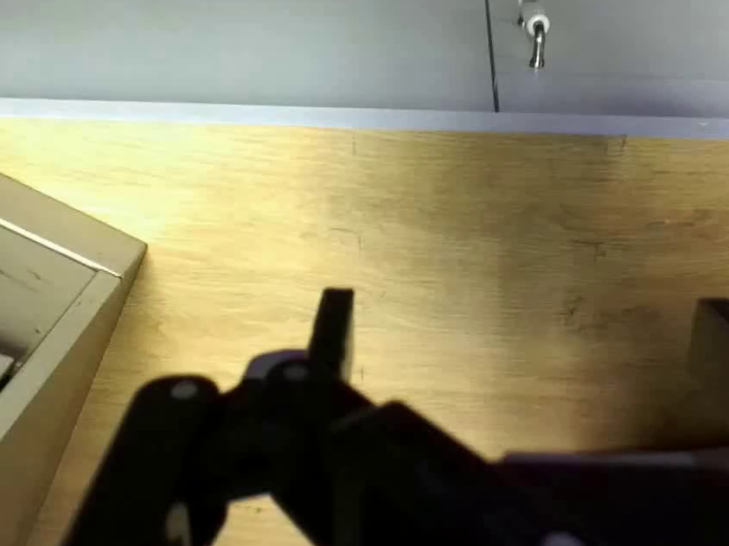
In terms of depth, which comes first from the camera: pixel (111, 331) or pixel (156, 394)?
Pixel (156, 394).
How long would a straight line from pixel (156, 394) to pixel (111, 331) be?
0.369 meters.
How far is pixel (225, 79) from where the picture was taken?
0.378 meters.
